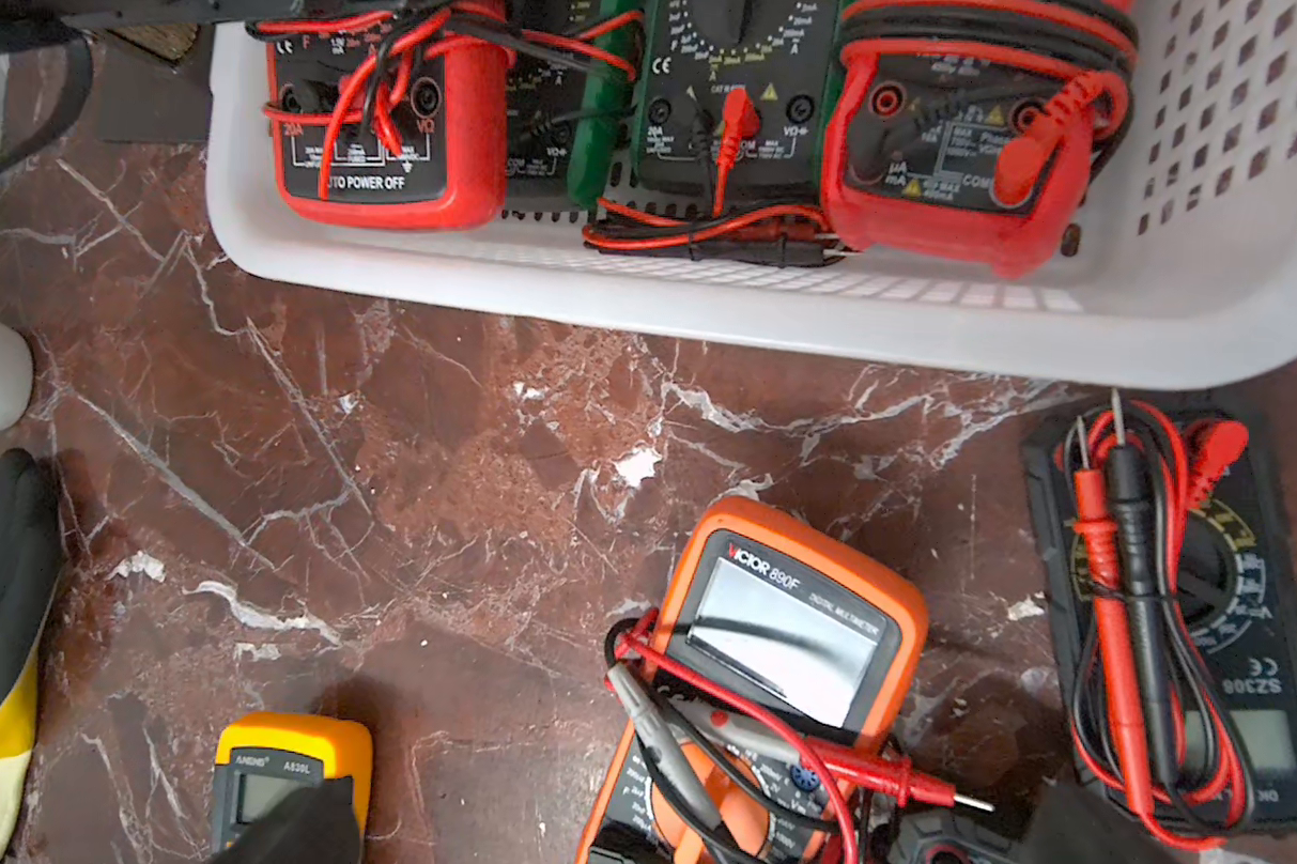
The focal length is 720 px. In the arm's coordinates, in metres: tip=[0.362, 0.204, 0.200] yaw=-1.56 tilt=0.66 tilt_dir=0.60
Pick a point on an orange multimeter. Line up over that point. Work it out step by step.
Orange multimeter: pixel (791, 618)
Going straight down, the gripper lands at: (871, 613)
Error right in the picture ≈ -0.026 m
Error up in the picture ≈ -0.004 m
Picture right, in the arm's axes = (cos(yaw), sin(yaw)) = (cos(-1.56), sin(-1.56)) = (0.011, -1.000)
Picture up, in the arm's axes = (-sin(yaw), cos(yaw)) = (1.000, 0.011)
Move = error right × picture right + error up × picture up = -0.026 × (0.011, -1.000) + (-0.004) × (1.000, 0.011) = (-0.004, 0.026) m
Target = tip + move = (0.362, 0.204) + (-0.004, 0.026) = (0.358, 0.230) m
Length of the move = √((-0.004)² + 0.026²) = 0.026 m
Already lined up (within 0.02 m)? 0.026 ≥ 0.02, so no
